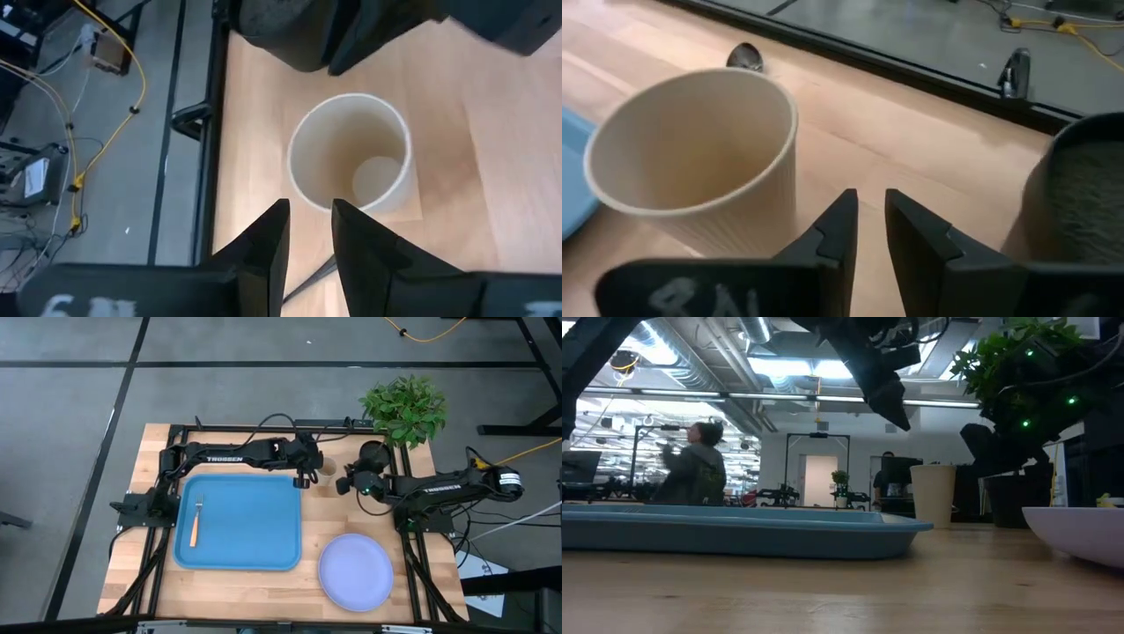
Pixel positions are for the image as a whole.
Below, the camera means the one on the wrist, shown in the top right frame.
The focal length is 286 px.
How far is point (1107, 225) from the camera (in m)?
0.11
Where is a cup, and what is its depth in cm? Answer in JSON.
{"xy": [693, 151], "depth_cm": 15.7}
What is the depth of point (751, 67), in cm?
29.8
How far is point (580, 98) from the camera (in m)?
0.27
